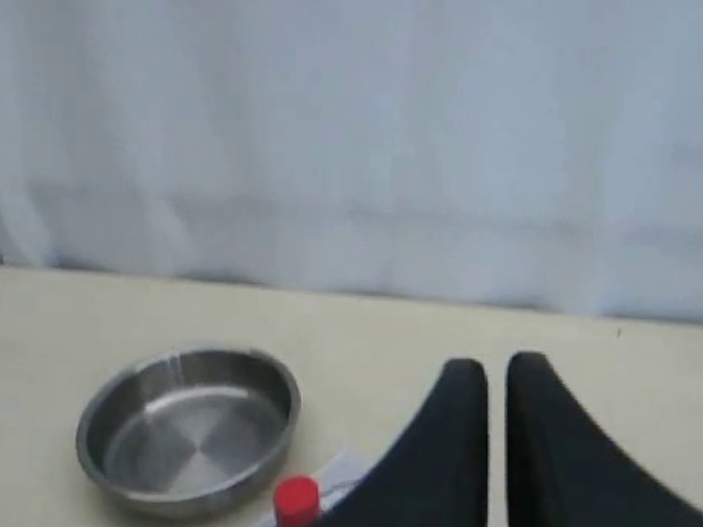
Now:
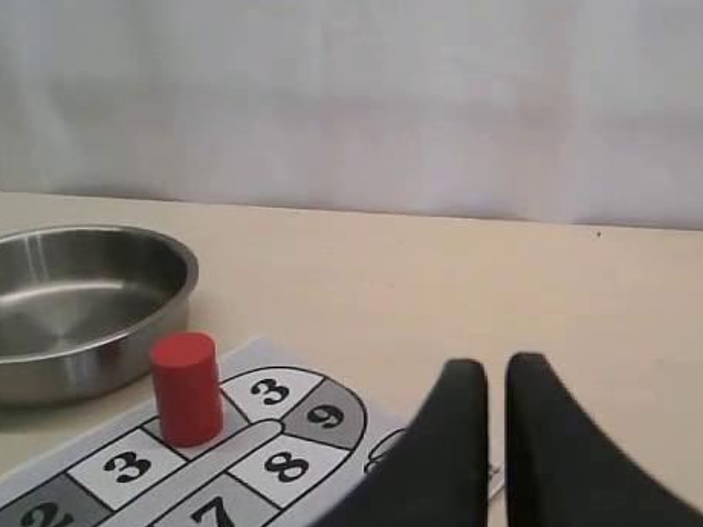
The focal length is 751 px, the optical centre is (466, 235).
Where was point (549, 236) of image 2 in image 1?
[579, 331]
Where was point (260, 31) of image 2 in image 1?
[342, 166]
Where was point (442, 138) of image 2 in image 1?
[491, 248]
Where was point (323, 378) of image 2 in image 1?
hidden
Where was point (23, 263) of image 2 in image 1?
[166, 376]
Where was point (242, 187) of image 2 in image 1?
[324, 277]
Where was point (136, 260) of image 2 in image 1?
[249, 373]
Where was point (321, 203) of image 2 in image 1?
[389, 292]
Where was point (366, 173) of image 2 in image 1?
[426, 271]
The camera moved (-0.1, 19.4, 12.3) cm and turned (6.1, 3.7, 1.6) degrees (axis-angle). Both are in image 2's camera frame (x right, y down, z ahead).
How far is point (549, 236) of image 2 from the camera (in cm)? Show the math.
Match in image 1: (579, 331)
Lens distortion: small
Without the rotation = (579, 331) rotated by (-6.1, -3.7, -1.6) degrees = (535, 410)
Disparity in y = 410 − 236 = 174 px
Pixels from centre = 410 − 235 = 175 px
Depth = (focal length × move down − pixels from centre × move ahead) ÷ disparity = (751 × 19.4 − 175 × 12.3) ÷ 174 = (14569.4 − 2152.5) ÷ 174 = 12416.9 ÷ 174 = 71.4 cm
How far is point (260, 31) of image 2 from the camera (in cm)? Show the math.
Match in image 1: (342, 166)
Lens distortion: small
Without the rotation = (342, 166) rotated by (-6.1, -3.7, -1.6) degrees = (291, 250)
Disparity in y = 250 − 31 = 219 px
Pixels from centre = 250 − 235 = 15 px
Depth = (focal length × move down − pixels from centre × move ahead) ÷ disparity = (751 × 19.4 − 15 × 12.3) ÷ 219 = (14569.4 − 184.5) ÷ 219 = 14384.9 ÷ 219 = 65.7 cm
